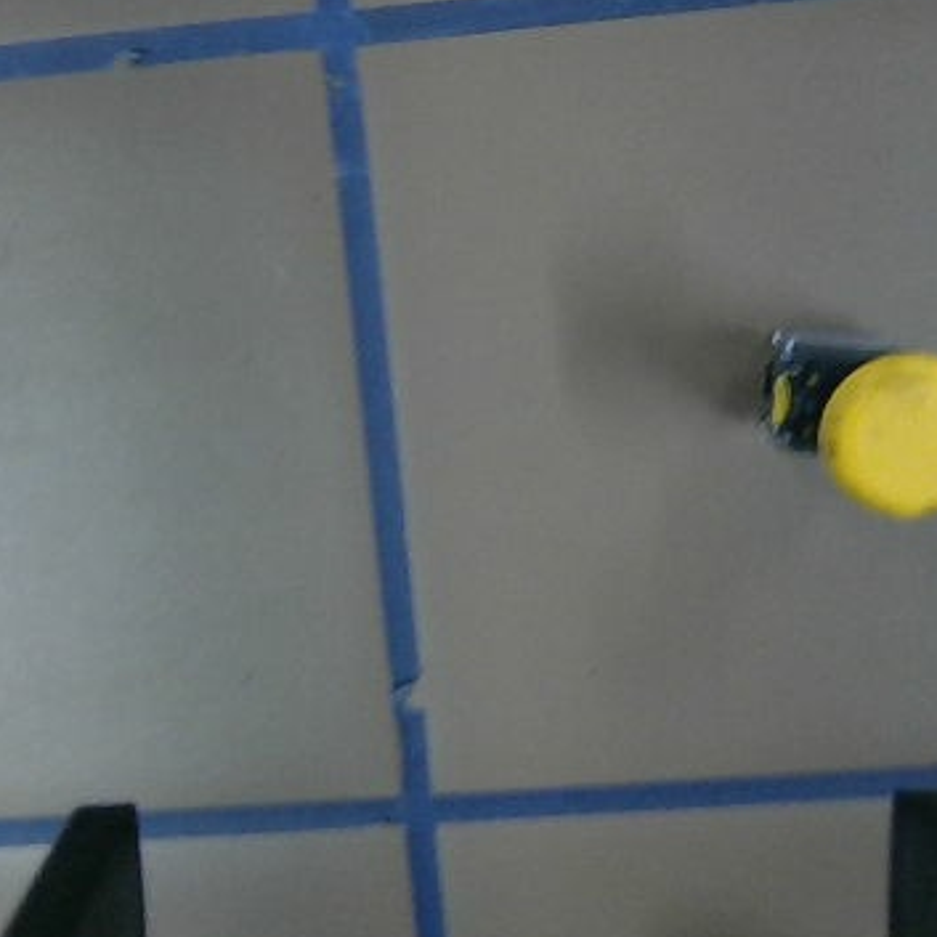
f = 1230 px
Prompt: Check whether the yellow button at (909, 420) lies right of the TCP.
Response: yes

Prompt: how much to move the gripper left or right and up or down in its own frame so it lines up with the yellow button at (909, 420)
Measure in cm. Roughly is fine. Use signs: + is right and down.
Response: [10, -4]

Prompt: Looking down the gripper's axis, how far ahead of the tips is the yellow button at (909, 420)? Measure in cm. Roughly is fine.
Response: 12

